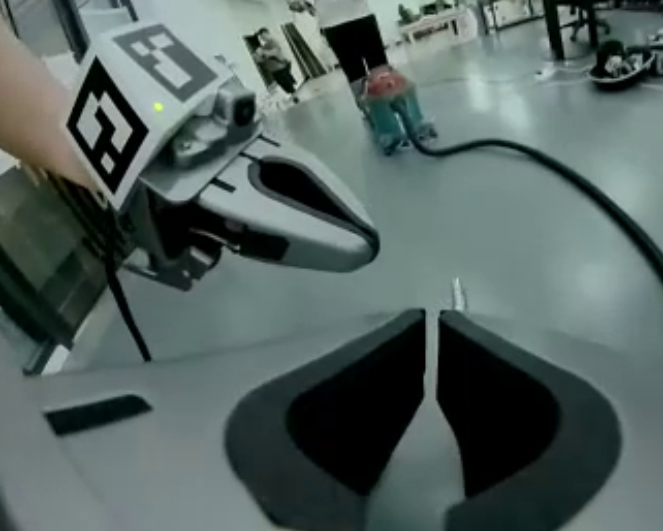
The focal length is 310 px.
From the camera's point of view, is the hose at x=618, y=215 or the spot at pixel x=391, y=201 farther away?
The spot at pixel x=391, y=201
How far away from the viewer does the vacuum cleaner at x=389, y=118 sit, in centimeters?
160.6cm
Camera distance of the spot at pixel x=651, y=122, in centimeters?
80.5cm
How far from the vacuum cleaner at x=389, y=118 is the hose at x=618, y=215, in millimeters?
1291mm
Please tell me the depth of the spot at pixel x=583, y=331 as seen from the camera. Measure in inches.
24.1in
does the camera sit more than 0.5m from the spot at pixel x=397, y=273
Yes
